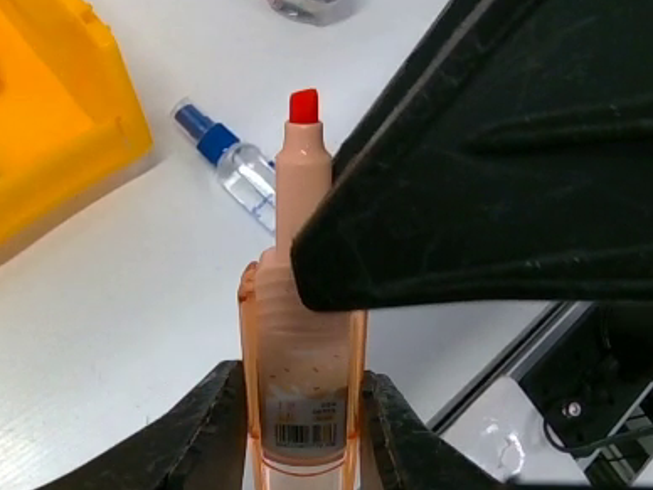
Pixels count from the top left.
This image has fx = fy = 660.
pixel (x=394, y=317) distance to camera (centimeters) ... 43.2
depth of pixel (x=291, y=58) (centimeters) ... 46.8
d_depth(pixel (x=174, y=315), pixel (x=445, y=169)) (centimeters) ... 28.9
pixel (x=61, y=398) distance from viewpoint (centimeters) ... 34.8
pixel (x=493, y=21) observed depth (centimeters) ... 8.7
